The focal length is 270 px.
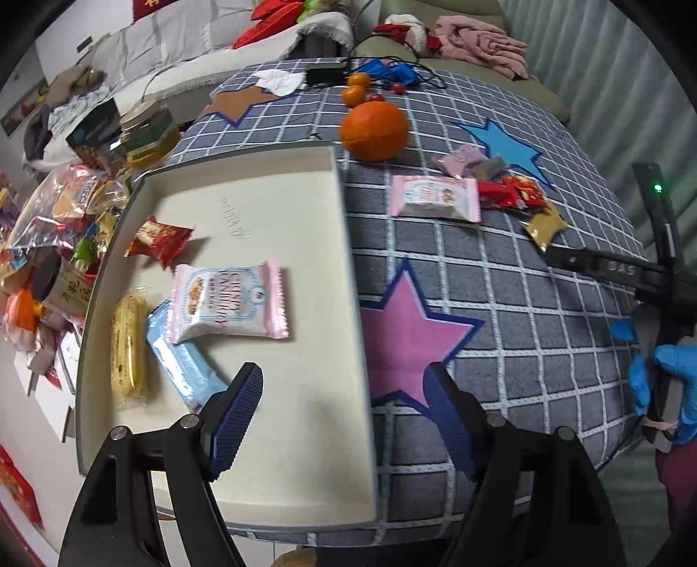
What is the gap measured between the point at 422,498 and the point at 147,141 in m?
0.53

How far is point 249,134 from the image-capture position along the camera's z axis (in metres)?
0.28

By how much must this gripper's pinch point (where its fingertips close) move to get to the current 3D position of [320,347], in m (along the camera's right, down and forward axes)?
(-0.014, -0.003, 0.039)

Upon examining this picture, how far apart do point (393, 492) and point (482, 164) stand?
320mm

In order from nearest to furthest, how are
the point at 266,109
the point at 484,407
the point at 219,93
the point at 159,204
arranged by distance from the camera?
the point at 484,407
the point at 159,204
the point at 266,109
the point at 219,93

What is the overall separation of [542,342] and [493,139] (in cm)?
29.9

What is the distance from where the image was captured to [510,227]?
0.733 ft

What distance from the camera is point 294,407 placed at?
0.15 meters

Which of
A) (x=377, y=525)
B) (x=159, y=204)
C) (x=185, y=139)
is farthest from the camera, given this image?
(x=185, y=139)

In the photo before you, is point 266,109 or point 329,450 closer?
point 329,450

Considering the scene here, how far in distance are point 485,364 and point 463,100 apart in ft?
1.51

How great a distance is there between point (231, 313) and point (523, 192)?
0.28 metres

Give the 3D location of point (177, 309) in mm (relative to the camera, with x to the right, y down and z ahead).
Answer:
(-111, 7, 155)

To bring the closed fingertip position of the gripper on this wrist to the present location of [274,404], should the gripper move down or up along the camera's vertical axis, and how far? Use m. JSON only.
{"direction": "down", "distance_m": 0.030}

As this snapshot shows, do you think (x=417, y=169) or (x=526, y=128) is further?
(x=526, y=128)

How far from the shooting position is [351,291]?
0.534 ft

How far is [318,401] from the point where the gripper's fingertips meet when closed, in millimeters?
39

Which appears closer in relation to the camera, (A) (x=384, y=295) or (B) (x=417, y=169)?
(A) (x=384, y=295)

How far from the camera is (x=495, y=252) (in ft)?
0.69

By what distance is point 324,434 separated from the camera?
14.6cm

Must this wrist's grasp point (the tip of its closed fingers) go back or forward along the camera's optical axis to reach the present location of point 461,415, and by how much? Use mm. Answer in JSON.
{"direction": "back", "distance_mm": 55}

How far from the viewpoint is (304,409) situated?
152 millimetres

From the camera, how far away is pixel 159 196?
226mm

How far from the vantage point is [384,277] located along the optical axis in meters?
0.20

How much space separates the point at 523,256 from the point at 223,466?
27.0 centimetres

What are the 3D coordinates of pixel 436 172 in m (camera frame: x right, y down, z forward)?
(0.099, -0.134, 0.252)

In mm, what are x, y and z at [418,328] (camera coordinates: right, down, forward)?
(53, 21, 181)
